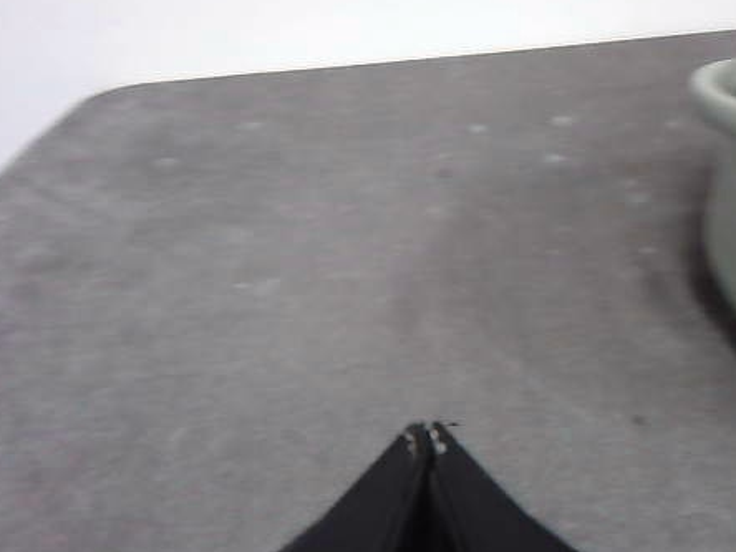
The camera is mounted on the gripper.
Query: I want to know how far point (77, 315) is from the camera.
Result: 42 centimeters
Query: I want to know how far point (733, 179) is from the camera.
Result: 30 centimeters
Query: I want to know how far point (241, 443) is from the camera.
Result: 31 centimeters
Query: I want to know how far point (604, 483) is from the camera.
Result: 27 centimeters
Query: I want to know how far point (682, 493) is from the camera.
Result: 26 centimeters
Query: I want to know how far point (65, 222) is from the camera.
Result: 52 centimeters
